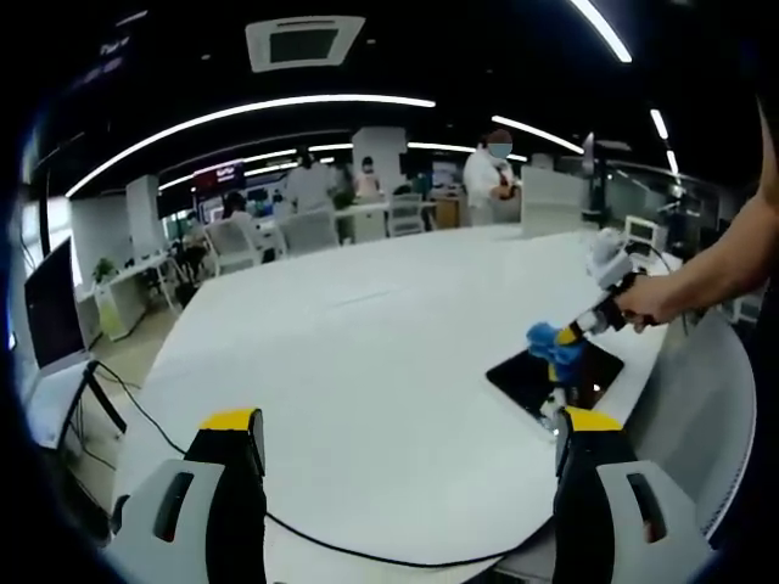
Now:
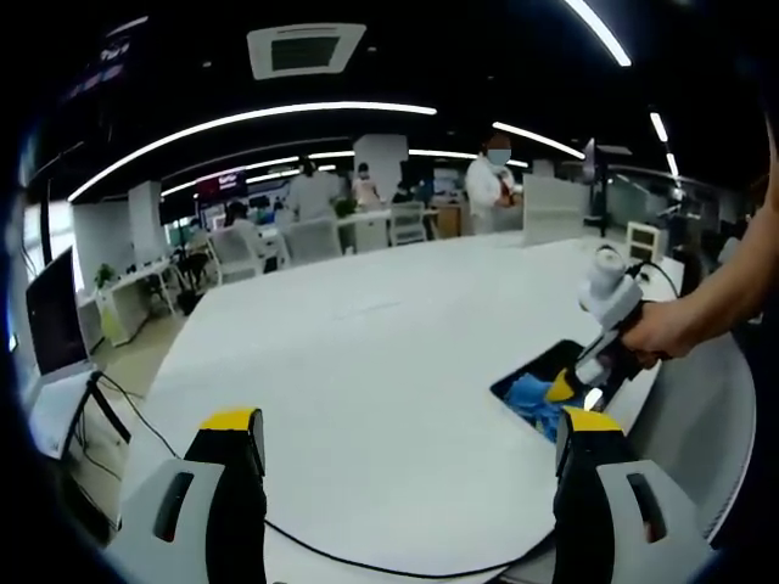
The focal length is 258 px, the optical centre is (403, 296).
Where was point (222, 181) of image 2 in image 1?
[219, 174]
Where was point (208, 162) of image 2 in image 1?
[206, 155]
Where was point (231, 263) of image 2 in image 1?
[229, 254]
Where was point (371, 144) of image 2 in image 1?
[370, 136]
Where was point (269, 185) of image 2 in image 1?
[267, 178]
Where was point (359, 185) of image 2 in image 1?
[362, 179]
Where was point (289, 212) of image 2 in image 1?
[287, 204]
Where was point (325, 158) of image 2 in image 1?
[323, 151]
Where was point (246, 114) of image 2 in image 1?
[244, 107]
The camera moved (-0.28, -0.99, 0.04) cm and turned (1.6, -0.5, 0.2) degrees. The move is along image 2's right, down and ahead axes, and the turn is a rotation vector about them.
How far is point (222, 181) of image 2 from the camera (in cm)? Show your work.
Match in image 1: (219, 174)
Lens distortion: too large to triangulate
Estimated depth ≈ 211.1 cm
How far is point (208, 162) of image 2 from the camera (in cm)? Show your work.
Match in image 1: (206, 155)
Lens distortion: too large to triangulate
Estimated depth ≈ 390.9 cm
